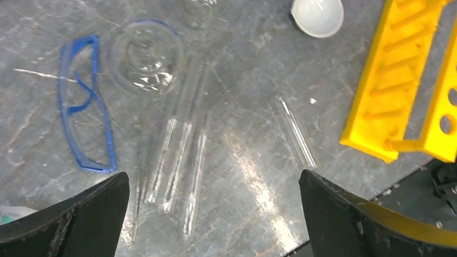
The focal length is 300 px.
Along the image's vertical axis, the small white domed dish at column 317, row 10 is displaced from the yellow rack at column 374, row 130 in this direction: up.
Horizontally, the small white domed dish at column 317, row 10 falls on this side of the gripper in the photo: right
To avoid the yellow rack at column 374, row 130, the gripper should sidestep left.
